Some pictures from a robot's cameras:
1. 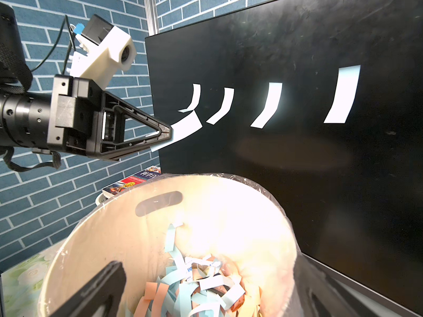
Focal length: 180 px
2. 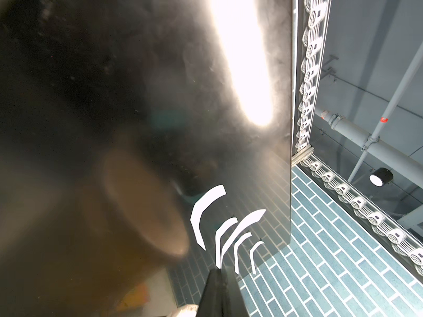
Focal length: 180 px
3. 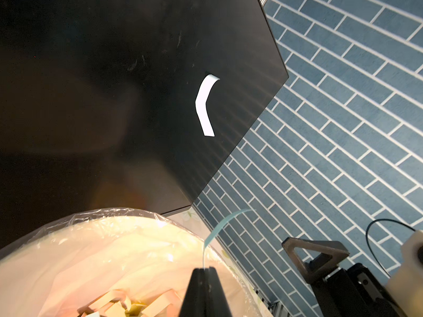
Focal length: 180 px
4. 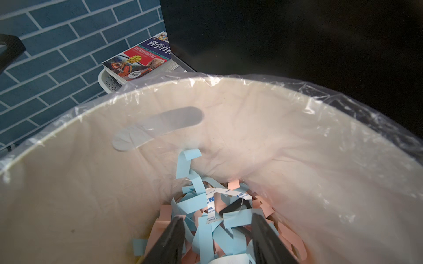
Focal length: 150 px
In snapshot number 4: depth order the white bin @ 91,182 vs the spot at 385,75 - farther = white bin @ 91,182
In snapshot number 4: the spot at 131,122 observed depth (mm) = 134
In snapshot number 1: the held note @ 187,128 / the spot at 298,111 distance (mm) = 158
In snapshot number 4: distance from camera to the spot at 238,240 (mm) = 210
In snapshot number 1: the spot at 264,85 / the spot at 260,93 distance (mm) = 11
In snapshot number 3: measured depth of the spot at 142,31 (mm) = 136
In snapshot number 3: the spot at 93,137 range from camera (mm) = 161
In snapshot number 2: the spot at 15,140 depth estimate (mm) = 93
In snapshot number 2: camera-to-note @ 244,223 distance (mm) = 285
